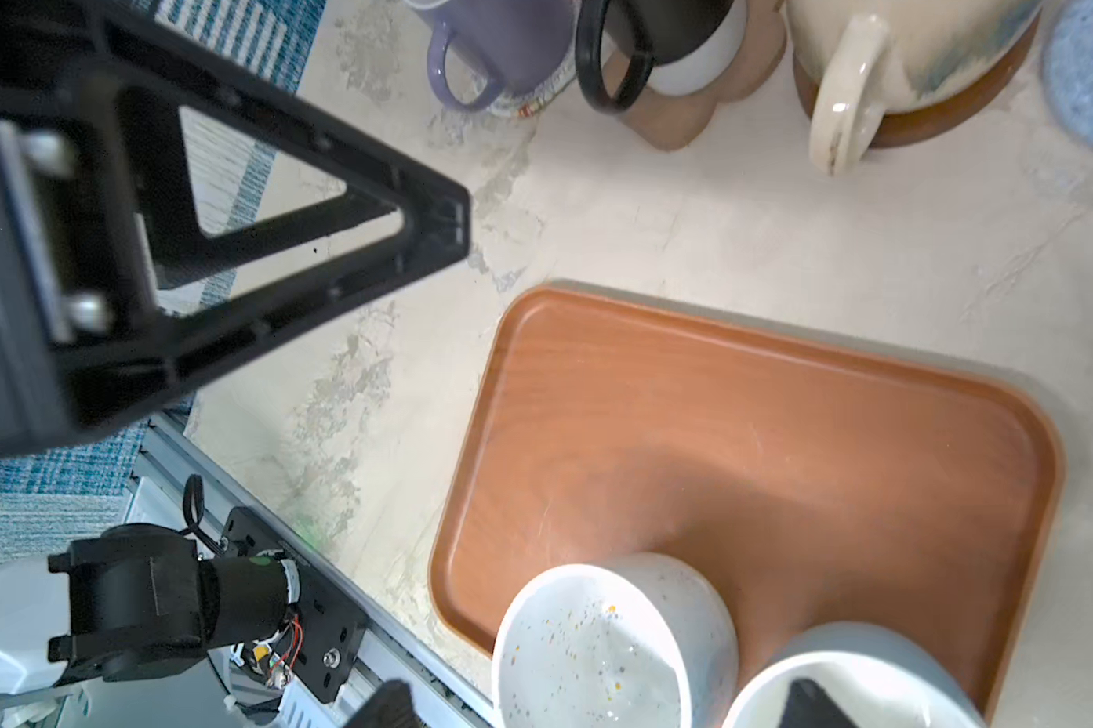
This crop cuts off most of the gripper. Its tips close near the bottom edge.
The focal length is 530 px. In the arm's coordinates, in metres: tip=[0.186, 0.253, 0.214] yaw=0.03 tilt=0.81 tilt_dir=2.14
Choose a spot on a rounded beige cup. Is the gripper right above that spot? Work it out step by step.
Rounded beige cup: at (902, 22)
Spot straight below the gripper: (783, 597)
Offset right in the image: about 0.072 m
Offset up in the image: about 0.204 m
Image right, in the arm's axes = (cos(yaw), sin(yaw)) = (cos(0.03), sin(0.03)) = (1.000, 0.030)
Image up, in the arm's axes = (-sin(yaw), cos(yaw)) = (-0.030, 1.000)
Move = offset right * image right + offset up * image up = 0.072 * (1.000, 0.030) + 0.204 * (-0.030, 1.000) = (0.066, 0.206) m
Target = tip + move = (0.186, 0.253) + (0.066, 0.206) = (0.252, 0.459) m
Distance to move = sqrt(0.066^2 + 0.206^2) = 0.216 m
Lined up (within 0.02 m)? 0.216 >= 0.02, so no
